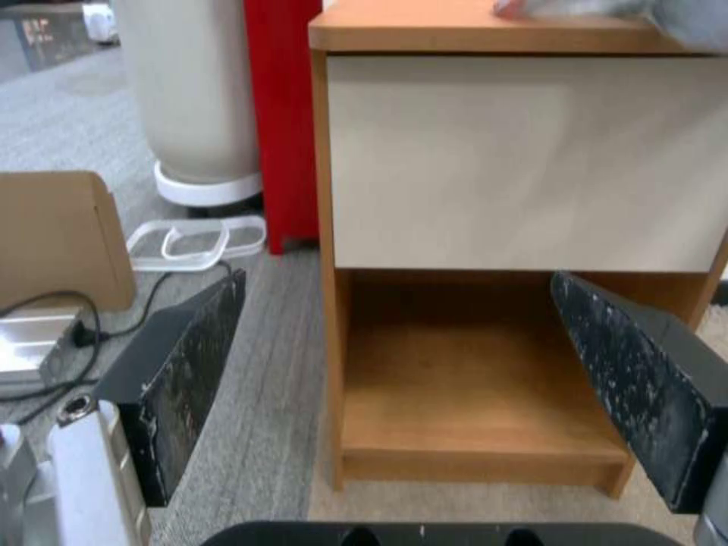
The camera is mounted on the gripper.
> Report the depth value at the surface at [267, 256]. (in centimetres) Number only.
91.2
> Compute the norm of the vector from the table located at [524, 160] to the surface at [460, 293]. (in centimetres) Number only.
39.7
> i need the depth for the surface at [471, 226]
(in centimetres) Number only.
33.8
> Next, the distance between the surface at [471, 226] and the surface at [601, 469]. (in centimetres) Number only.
35.2
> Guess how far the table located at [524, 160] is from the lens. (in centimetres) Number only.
31.0
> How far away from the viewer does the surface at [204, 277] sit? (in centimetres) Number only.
85.4
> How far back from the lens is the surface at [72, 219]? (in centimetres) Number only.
69.2
